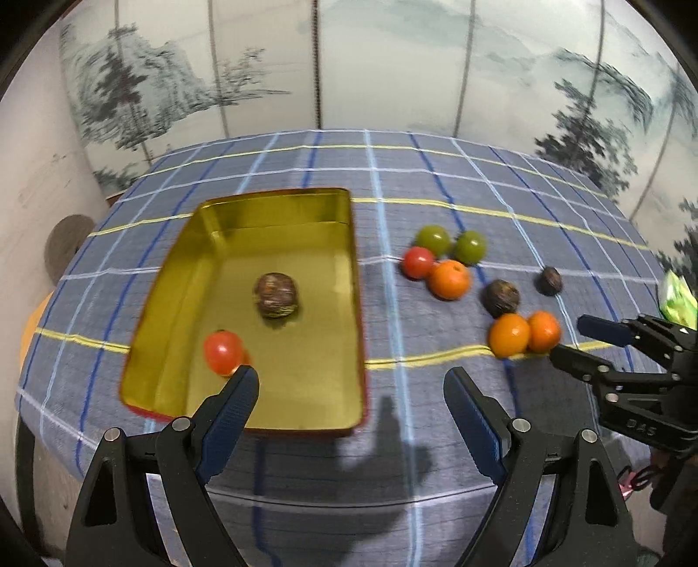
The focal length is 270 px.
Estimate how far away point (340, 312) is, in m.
0.232
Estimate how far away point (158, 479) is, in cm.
13.1
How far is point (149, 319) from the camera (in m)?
0.178
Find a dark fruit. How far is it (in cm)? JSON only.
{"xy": [500, 296], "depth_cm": 21.5}
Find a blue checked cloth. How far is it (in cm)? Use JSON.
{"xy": [398, 493], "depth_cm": 14.1}
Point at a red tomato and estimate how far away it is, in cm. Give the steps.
Position in the image: (418, 262)
Opposite edges: (410, 278), (425, 248)
Span in the image = √((425 - 410)² + (278 - 248)²) = 34 px
True span ≈ 3.2 cm
Depth = focal length × true span / span in the image = 270 × 3.2 / 34 = 25.4 cm
